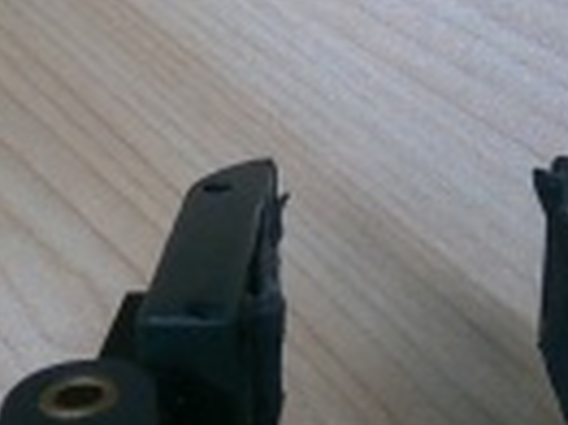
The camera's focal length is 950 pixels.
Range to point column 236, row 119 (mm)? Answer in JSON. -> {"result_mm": 141}
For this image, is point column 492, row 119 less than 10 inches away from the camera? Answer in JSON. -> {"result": true}
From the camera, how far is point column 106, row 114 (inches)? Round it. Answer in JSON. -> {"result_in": 6}
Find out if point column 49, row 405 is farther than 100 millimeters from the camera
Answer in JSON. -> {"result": false}
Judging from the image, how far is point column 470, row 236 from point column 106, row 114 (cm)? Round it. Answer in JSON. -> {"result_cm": 6}
